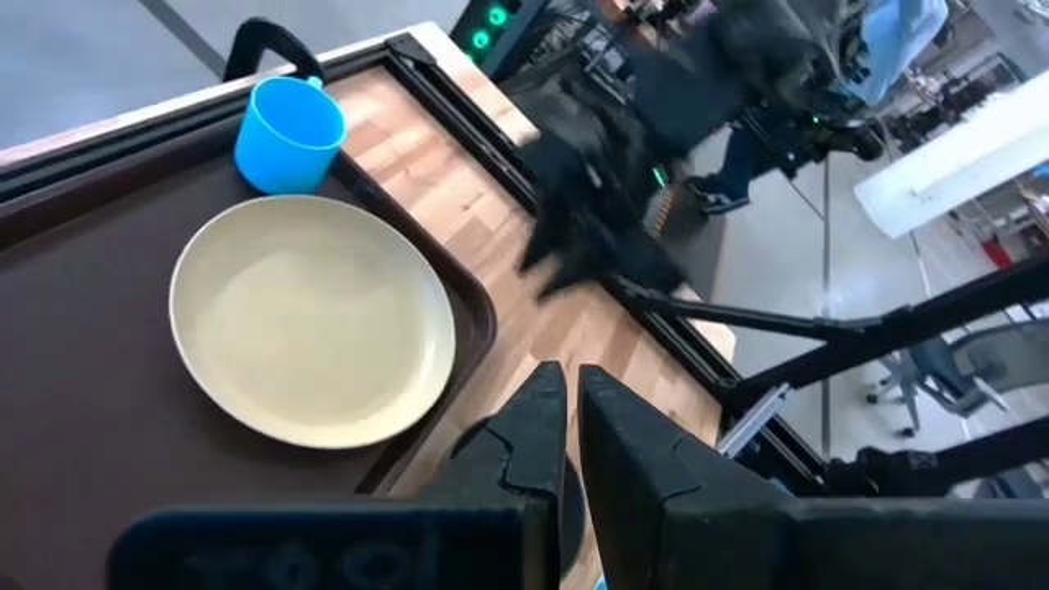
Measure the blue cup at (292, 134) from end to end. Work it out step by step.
True size ~ 11.8 cm
Opposite edges: (273, 194), (310, 78)
Size in pixels = sqrt((310 - 273)**2 + (194 - 78)**2) = 122 px
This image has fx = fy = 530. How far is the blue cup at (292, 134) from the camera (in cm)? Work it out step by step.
Distance = focal length * true size / size in pixels = 530 * 11.8 / 122 = 51.3 cm
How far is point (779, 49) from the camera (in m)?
0.345
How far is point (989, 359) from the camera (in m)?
3.210
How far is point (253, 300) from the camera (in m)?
0.473
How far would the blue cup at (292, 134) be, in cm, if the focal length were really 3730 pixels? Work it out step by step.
Distance = focal length * true size / size in pixels = 3730 * 11.8 / 122 = 360.8 cm
